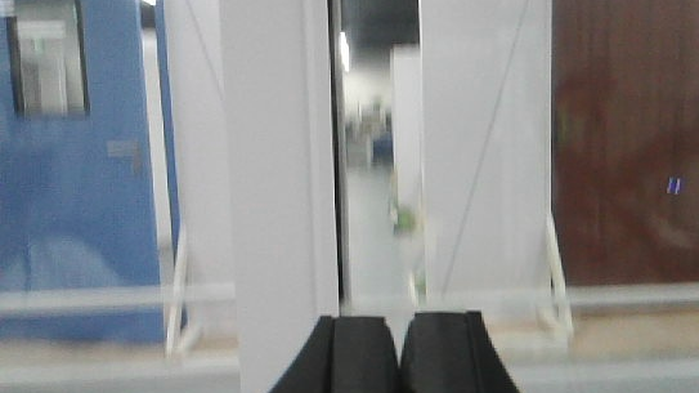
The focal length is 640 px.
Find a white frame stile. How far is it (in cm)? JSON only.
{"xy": [277, 147], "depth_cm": 46.1}
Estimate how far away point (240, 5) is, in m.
0.433
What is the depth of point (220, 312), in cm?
51.4
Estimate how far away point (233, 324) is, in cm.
51.6
